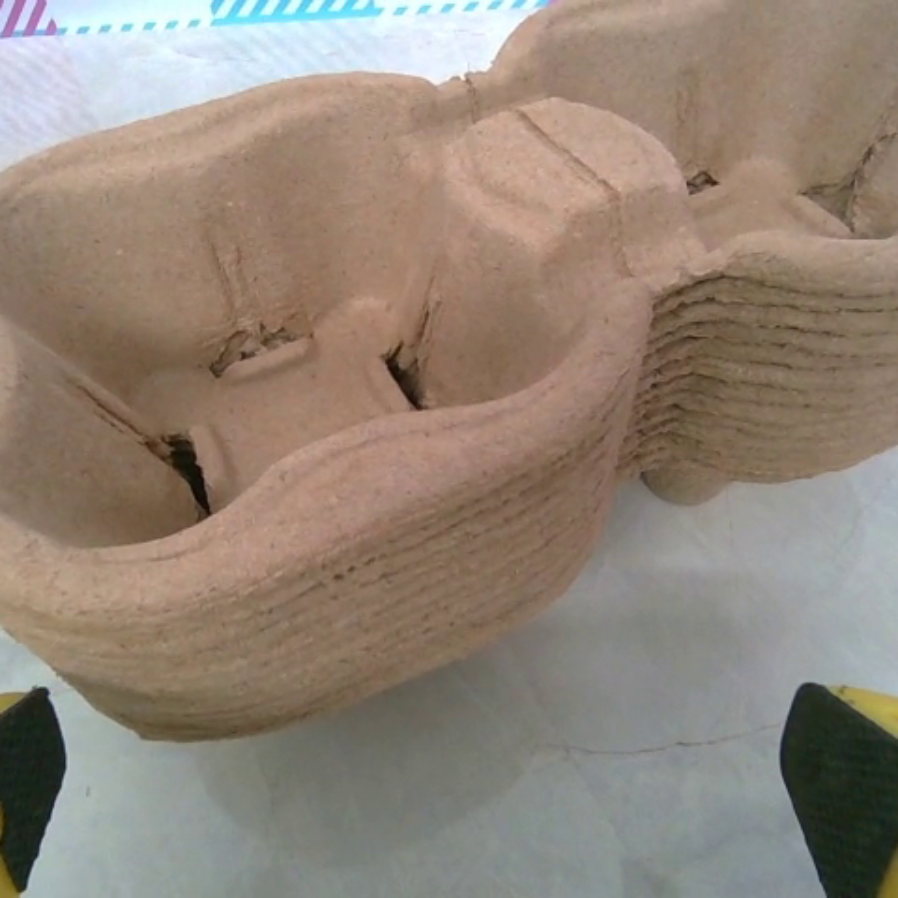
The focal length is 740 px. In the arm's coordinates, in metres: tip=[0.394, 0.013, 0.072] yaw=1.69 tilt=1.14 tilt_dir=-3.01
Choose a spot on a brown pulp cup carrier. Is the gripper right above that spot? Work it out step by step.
Brown pulp cup carrier: pixel (283, 378)
Spot straight below the gripper: (436, 835)
Error right in the picture ≈ -0.027 m
Error up in the picture ≈ 0.075 m
Picture right, in the arm's axes = (cos(yaw), sin(yaw)) = (cos(1.69), sin(1.69)) = (-0.119, 0.993)
Picture up, in the arm's axes = (-sin(yaw), cos(yaw)) = (-0.993, -0.119)
Move = error right · picture right + error up · picture up = -0.027 · (-0.119, 0.993) + 0.075 · (-0.993, -0.119) = (-0.071, -0.036) m
Target = tip + move = (0.394, 0.013) + (-0.071, -0.036) = (0.323, -0.023) m
Length of the move = √((-0.071)² + (-0.036)²) = 0.080 m
Lined up (within 0.02 m)? 0.080 ≥ 0.02, so no
